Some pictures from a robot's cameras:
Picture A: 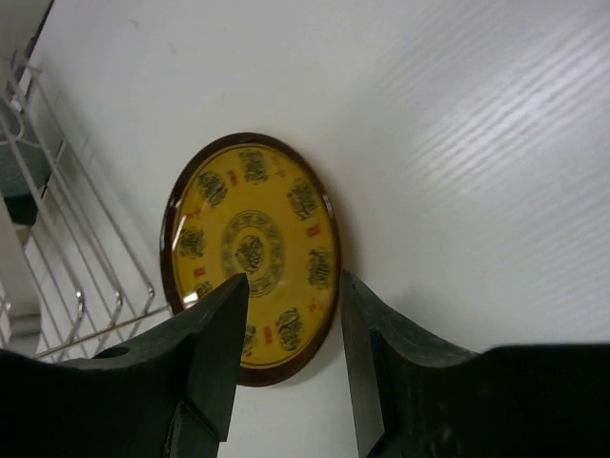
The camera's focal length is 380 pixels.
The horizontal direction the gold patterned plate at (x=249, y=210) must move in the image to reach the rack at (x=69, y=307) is left.
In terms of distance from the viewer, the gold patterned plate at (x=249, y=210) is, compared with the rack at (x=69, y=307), closer.
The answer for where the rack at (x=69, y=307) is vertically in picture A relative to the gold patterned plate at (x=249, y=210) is down.
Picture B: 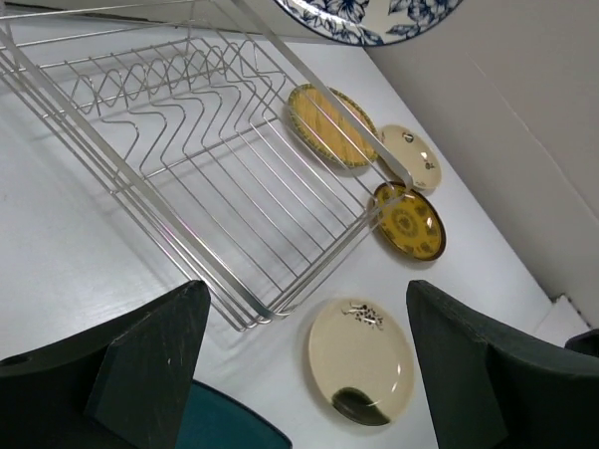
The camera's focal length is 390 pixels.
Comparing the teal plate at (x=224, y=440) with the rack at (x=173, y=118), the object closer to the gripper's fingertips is the teal plate.
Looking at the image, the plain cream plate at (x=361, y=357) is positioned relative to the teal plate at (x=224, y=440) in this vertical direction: up.
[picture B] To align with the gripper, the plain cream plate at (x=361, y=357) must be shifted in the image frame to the left.
